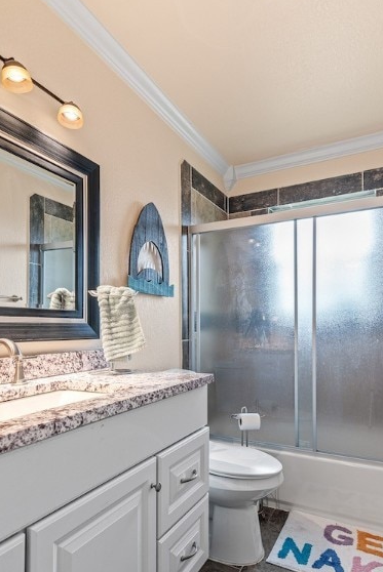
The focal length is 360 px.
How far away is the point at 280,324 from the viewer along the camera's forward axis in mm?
2274

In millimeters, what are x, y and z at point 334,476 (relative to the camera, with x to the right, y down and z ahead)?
(827, 1108, 1958)

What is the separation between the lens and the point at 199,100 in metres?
2.22

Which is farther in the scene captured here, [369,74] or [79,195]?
[369,74]

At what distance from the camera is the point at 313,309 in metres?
2.19

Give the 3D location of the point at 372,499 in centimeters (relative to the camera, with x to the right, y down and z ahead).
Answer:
(100, 119, 186)

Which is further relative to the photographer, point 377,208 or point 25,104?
point 377,208

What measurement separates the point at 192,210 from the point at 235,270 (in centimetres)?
52

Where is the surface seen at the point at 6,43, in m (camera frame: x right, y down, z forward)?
(-0.65, -0.84, 1.34)

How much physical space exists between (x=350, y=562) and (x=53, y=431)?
1.65 m

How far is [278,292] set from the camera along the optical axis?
2309mm

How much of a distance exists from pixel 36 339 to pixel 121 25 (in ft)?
4.74

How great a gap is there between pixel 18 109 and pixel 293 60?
137 centimetres

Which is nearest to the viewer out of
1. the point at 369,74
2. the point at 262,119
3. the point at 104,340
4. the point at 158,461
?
the point at 158,461

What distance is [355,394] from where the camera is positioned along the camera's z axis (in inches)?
79.4

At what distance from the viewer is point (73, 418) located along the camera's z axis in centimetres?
77

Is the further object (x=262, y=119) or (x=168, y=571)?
(x=262, y=119)

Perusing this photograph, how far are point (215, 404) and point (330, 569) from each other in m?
1.12

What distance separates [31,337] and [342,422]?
69.5 inches

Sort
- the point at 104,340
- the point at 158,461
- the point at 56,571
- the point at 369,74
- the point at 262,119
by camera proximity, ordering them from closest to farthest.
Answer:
the point at 56,571 < the point at 158,461 < the point at 104,340 < the point at 369,74 < the point at 262,119

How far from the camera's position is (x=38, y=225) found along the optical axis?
140 centimetres

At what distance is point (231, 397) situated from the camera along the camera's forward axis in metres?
2.36

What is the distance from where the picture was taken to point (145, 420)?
1.03m
